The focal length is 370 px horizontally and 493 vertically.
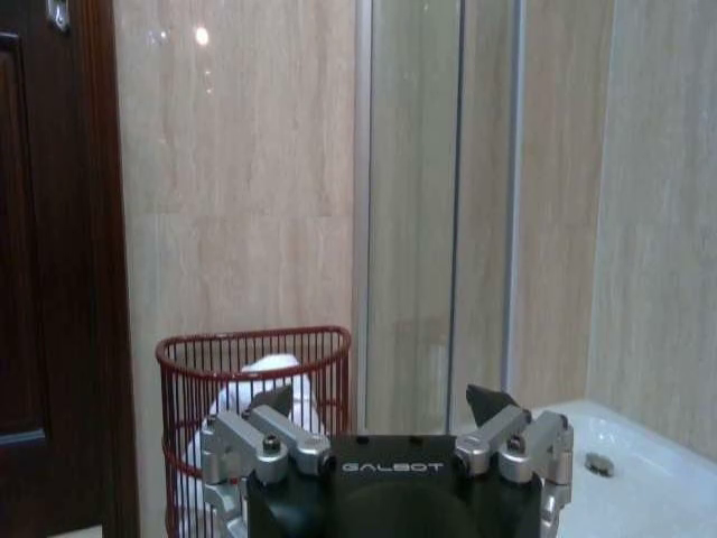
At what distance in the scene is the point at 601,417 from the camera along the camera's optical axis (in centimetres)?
114.9

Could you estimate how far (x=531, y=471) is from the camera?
0.127m

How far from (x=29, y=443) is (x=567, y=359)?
149.2 cm

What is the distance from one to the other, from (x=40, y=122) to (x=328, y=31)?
25.16 inches

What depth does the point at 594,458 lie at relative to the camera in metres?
1.009

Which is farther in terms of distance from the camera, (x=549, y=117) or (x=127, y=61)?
(x=549, y=117)

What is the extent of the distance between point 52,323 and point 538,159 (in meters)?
1.320

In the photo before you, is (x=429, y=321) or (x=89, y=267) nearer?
(x=89, y=267)

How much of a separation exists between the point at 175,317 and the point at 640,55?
1.407m

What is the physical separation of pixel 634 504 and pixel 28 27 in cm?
158.6

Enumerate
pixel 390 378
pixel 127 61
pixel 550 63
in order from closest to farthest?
pixel 127 61
pixel 390 378
pixel 550 63

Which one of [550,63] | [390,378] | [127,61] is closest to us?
[127,61]

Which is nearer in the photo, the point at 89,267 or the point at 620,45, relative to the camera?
the point at 89,267

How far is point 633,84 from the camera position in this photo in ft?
3.618

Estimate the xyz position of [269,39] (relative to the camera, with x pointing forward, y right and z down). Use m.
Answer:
(0.809, -0.210, -0.395)

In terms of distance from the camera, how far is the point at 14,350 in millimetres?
779

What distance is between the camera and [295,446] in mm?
132

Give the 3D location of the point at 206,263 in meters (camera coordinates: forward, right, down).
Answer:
(0.797, -0.346, -0.017)

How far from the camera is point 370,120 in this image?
859 millimetres

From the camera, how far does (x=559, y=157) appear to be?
1.135m

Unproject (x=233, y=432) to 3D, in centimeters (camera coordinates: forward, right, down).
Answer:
(14.1, -5.1, 4.7)

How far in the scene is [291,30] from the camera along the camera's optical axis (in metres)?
0.823

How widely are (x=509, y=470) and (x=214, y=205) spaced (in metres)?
0.785
